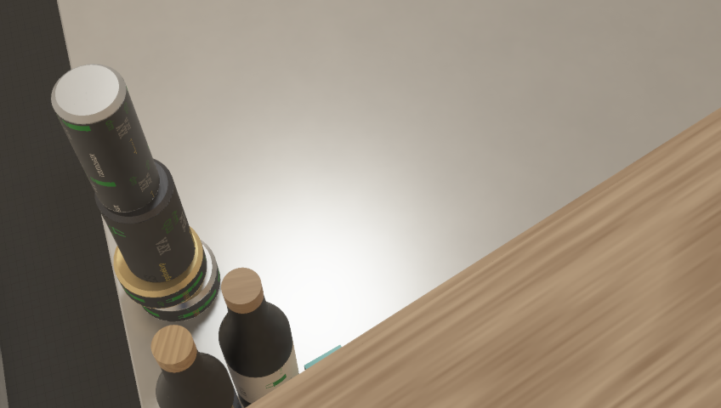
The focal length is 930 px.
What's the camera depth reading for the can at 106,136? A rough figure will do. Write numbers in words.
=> Six hundred sixty-nine millimetres.
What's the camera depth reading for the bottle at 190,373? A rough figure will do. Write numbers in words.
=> Six hundred eighty-four millimetres.
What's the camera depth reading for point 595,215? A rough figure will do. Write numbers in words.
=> Four hundred thirty-three millimetres.
